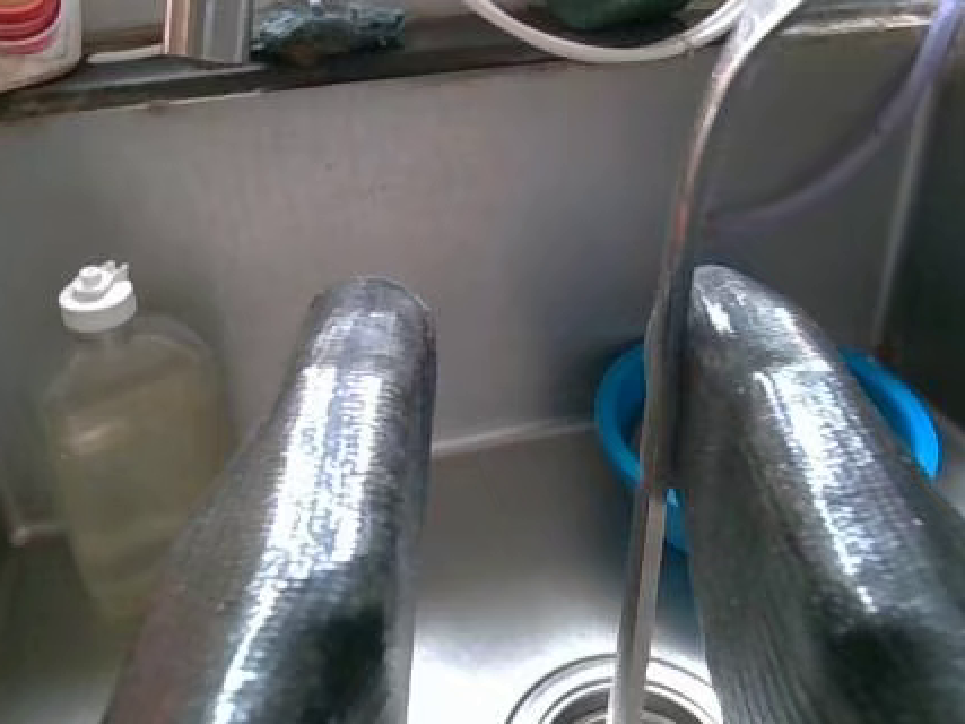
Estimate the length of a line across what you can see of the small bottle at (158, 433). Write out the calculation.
Physical size ≈ 7.2 cm
Opposite edges: (51, 450), (225, 423)
Apparent size = √((225 - 51)² + (450 - 423)²) = 176 px
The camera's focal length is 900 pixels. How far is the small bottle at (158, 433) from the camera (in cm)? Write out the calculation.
Distance from the camera = focal length · physical size / apparent size = 900 · 7.2 / 176 = 36.8 cm
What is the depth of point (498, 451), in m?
0.499
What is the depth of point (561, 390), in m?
0.504
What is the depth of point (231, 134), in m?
0.400
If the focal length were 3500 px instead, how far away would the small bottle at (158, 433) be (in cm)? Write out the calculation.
Distance from the camera = focal length · physical size / apparent size = 3500 · 7.2 / 176 = 143.2 cm
